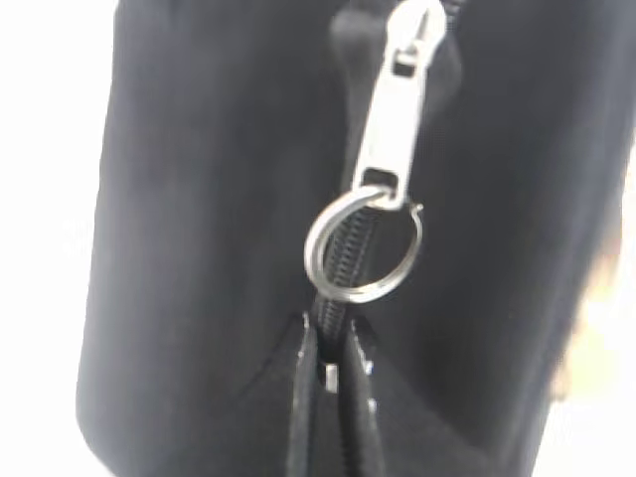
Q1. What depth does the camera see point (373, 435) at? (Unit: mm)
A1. 71 mm from the camera.

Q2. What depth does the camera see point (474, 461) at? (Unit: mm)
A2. 65 mm from the camera.

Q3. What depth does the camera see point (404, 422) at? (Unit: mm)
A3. 74 mm from the camera.

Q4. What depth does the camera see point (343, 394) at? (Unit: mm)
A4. 92 mm from the camera.

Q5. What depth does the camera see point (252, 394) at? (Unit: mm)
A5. 83 mm from the camera.

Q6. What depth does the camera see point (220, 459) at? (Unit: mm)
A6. 64 mm from the camera.

